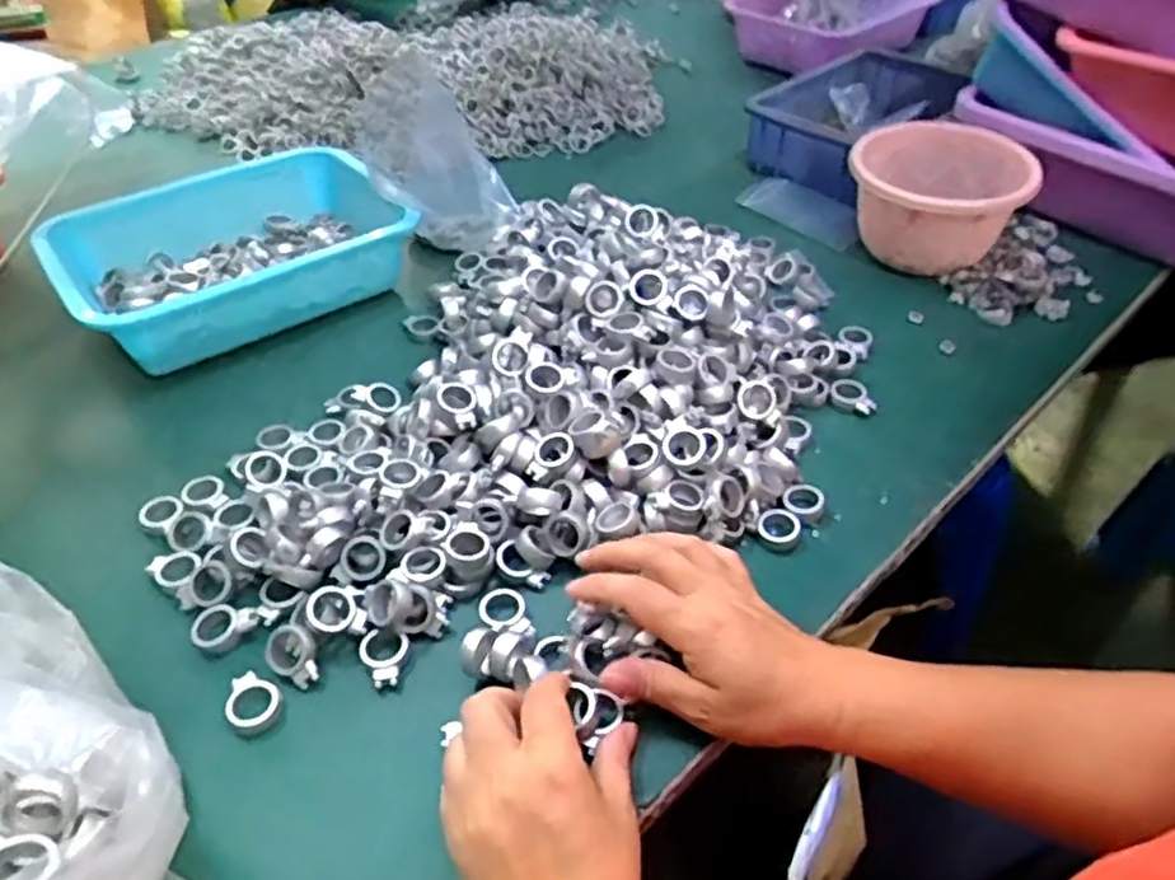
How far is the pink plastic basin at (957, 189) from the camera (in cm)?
69.7
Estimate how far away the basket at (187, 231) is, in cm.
69.8
